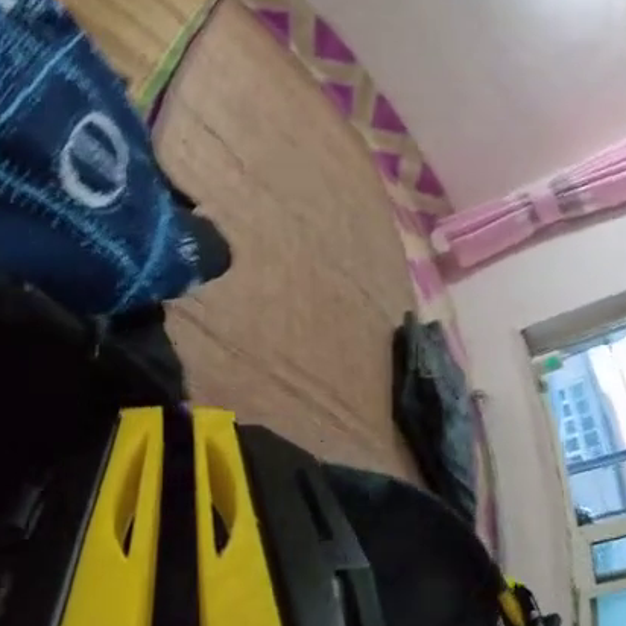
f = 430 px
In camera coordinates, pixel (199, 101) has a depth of 60cm.
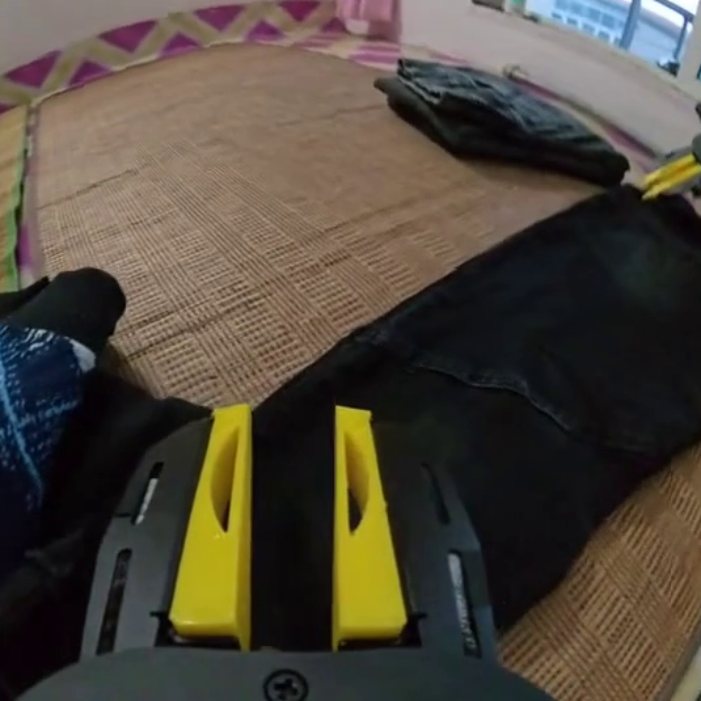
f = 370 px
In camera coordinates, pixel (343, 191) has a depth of 41cm.
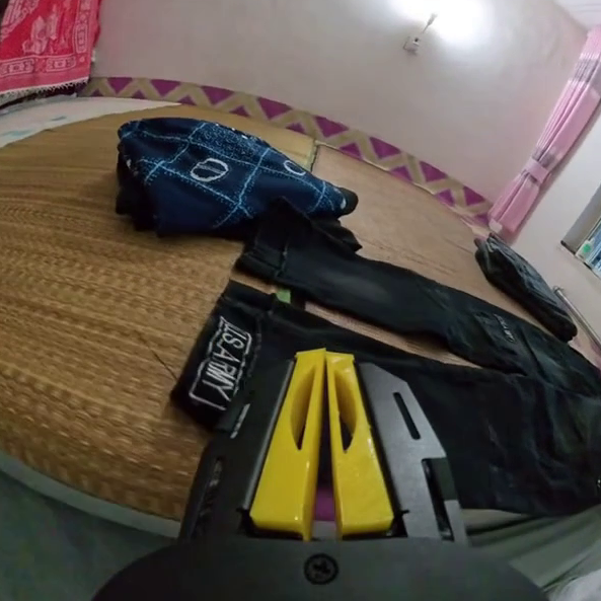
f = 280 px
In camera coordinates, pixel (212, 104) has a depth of 168cm.
